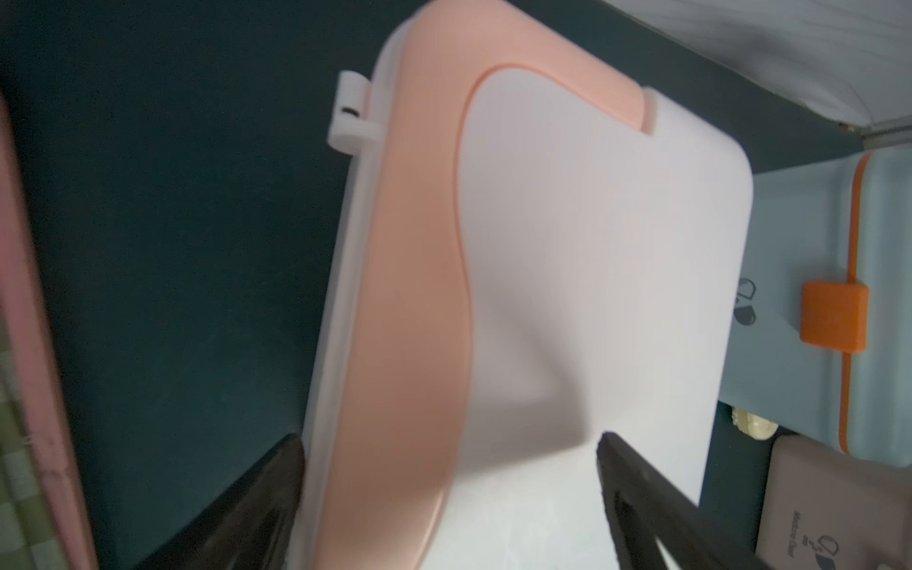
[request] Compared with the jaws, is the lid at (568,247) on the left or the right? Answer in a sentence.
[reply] With respect to the fingers, the lid at (568,247) is located on the right.
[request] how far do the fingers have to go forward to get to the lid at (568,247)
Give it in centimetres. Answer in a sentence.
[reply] Ignoring sideways offset, the lid at (568,247) is ahead of the fingertips along the tool axis by 2.6 centimetres.
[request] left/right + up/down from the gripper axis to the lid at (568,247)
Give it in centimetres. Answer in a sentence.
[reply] To line the gripper up with the lid at (568,247) in its own frame, it should move 3.5 centimetres right and 5.2 centimetres up.
